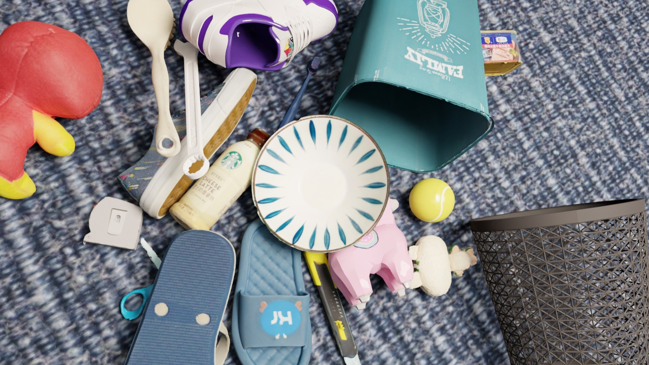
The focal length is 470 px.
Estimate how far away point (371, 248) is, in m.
0.60
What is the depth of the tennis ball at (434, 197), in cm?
68.3
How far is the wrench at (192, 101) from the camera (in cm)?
59.0
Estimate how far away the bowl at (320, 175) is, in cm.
62.5
